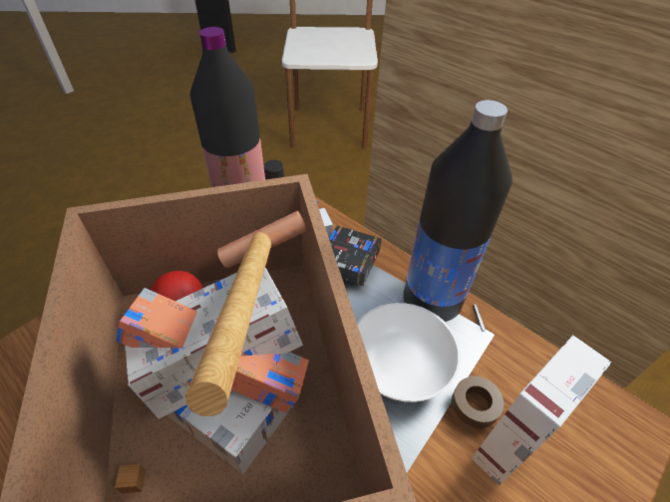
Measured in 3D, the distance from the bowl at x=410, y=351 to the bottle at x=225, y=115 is 40.1 centimeters.
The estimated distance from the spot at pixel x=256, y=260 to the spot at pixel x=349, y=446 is 24.7 centimeters.
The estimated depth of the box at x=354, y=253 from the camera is 68.6 centimeters.
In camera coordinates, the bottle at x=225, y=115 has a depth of 58.9 centimeters.
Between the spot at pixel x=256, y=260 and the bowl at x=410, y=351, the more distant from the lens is the bowl at x=410, y=351.
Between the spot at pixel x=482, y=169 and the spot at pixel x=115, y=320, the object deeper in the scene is the spot at pixel x=115, y=320.
